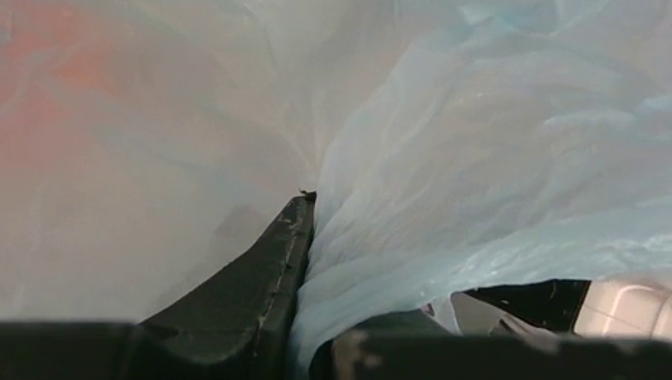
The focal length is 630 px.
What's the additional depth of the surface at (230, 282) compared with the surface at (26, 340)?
0.061 m.
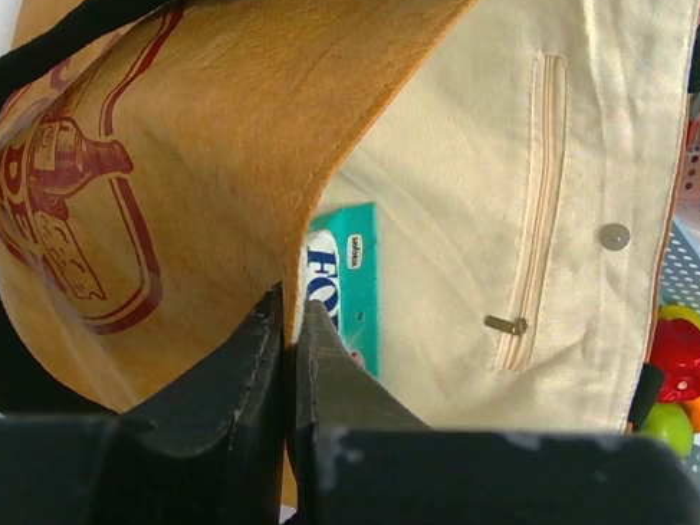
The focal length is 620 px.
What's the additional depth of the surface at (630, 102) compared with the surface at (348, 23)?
0.138 m.
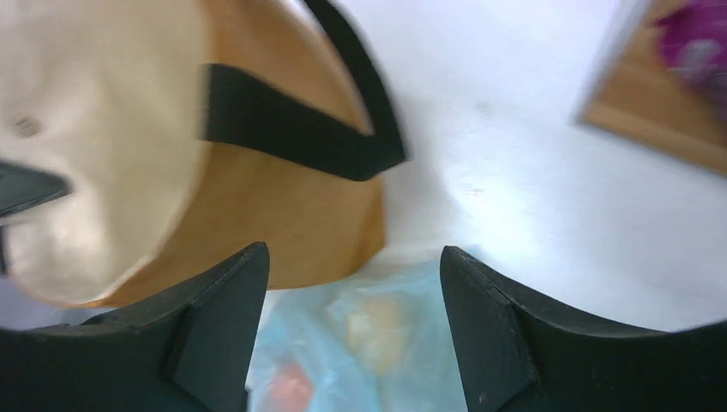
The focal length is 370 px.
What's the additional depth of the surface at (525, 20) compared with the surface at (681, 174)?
0.070 m.
